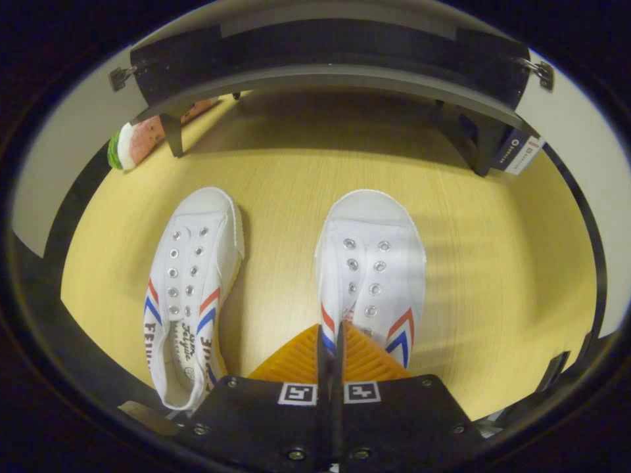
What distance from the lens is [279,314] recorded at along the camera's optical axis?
168 millimetres

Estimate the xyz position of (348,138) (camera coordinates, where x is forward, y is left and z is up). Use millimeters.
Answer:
(266, -44, 157)

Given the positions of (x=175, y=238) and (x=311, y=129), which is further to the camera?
(x=311, y=129)

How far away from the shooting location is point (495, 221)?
19.0 cm

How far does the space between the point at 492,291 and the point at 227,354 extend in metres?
0.270

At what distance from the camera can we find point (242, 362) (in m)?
0.149

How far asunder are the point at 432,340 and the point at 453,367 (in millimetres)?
43

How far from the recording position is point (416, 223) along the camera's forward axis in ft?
0.645

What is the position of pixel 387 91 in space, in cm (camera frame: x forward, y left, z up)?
(36.1, -15.8, 38.4)

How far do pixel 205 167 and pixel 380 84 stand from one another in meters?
0.256

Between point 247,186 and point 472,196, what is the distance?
0.278 metres

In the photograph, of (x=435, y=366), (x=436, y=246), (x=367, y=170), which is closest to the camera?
(x=435, y=366)

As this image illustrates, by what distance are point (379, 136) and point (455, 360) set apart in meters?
0.325

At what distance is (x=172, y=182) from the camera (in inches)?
10.28

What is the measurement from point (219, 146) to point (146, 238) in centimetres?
19.1

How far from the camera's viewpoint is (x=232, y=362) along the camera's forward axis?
14.9 cm

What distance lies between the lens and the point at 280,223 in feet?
0.687

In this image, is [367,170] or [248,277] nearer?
[248,277]

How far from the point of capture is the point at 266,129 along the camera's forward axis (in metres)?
0.294

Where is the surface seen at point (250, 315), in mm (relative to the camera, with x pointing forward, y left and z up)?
(170, 59, -79)

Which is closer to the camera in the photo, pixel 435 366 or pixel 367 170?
pixel 435 366

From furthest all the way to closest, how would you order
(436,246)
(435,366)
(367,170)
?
(367,170) → (436,246) → (435,366)

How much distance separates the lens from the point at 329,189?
223 mm
